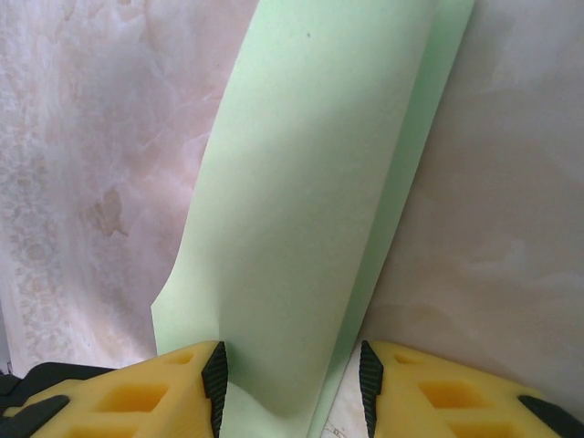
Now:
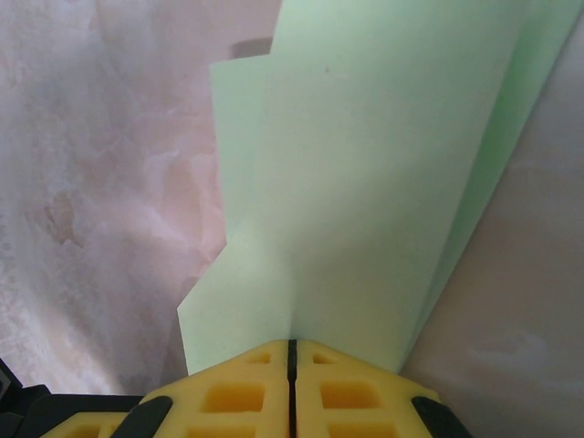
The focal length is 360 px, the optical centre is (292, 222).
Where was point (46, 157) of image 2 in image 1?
[99, 158]
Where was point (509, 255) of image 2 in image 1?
[489, 170]
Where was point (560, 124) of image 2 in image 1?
[519, 49]
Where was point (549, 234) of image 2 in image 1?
[520, 145]
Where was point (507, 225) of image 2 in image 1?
[485, 143]
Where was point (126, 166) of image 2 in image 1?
[167, 153]
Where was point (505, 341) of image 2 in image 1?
[492, 250]
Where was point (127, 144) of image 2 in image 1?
[168, 134]
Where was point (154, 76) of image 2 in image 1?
[192, 70]
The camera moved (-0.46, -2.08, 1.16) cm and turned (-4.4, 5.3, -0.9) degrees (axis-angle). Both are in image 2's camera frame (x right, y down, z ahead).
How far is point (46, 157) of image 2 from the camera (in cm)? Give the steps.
In image 1: (99, 158)
Lens distortion: small
With the camera's turn undone = (99, 158) rotated by (4.4, -5.3, 0.9) degrees = (51, 121)
Parallax in y = 121 − 157 = -36 px
Pixels from centre = 121 − 222 = -101 px
Depth = (focal length × move down − pixels from centre × move ahead) / parallax = (360 × (-2.08) − (-101) × 1.16) / (-36) = (-748.8 − (-117.16)) / (-36) = -631.64 / (-36) = 17.5 cm
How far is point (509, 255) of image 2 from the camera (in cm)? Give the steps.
In image 1: (489, 170)
Lens distortion: small
With the camera's turn undone = (489, 170) rotated by (4.4, -5.3, 0.9) degrees = (451, 147)
Parallax in y = 147 − 255 = -108 px
Pixels from centre = 147 − 222 = -75 px
Depth = (focal length × move down − pixels from centre × move ahead) / parallax = (360 × (-2.08) − (-75) × 1.16) / (-108) = (-748.8 − (-87)) / (-108) = -661.8 / (-108) = 6.1 cm
